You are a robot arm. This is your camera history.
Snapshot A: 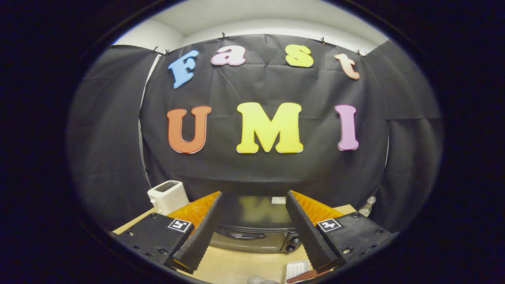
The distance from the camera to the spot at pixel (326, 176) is 0.634 meters.
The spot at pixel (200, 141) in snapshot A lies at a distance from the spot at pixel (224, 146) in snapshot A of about 0.151 meters.
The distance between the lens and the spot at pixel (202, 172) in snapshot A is 0.669 meters.
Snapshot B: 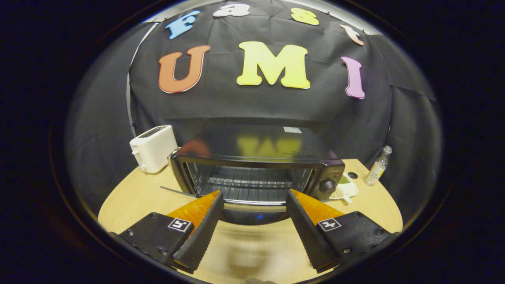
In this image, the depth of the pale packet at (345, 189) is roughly 0.340 meters.
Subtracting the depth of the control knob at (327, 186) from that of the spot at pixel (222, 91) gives 0.338 meters.
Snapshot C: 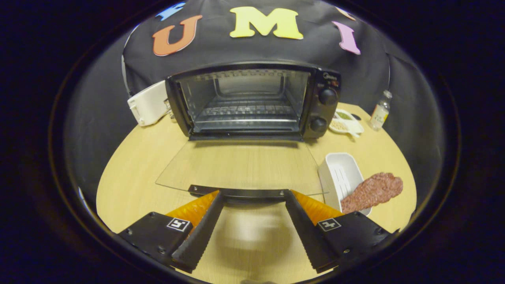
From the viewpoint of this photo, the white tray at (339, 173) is 0.210 meters away.
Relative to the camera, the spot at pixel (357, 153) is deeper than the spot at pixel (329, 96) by 0.076 meters.
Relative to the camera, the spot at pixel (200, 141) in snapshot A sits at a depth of 0.675 meters.
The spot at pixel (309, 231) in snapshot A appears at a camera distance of 0.065 meters.
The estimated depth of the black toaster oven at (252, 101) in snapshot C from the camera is 0.402 meters.
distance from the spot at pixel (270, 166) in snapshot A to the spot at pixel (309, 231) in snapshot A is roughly 0.600 meters
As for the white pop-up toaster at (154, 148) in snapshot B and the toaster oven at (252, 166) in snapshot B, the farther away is the white pop-up toaster.
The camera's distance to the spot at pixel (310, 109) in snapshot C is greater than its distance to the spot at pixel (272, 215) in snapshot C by 0.063 meters.
